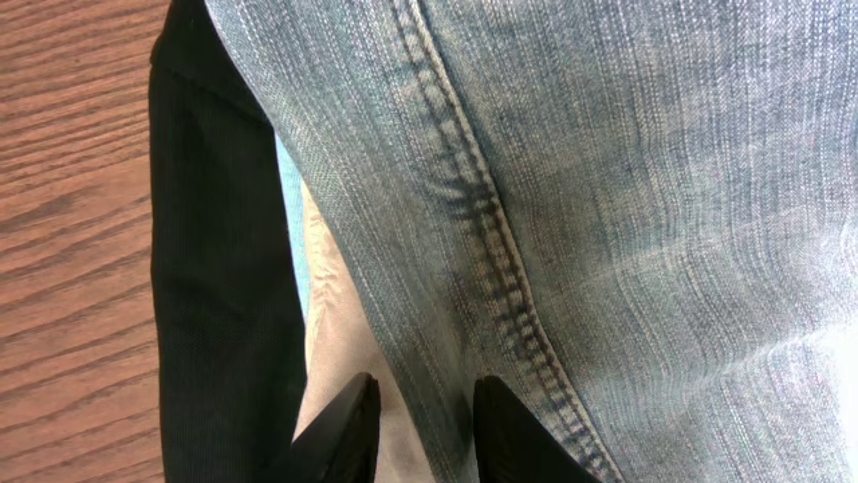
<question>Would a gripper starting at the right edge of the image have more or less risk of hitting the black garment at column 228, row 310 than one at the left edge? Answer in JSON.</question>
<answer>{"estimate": "less"}</answer>
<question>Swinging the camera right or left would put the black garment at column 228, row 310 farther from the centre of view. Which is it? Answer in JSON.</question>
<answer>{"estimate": "right"}</answer>
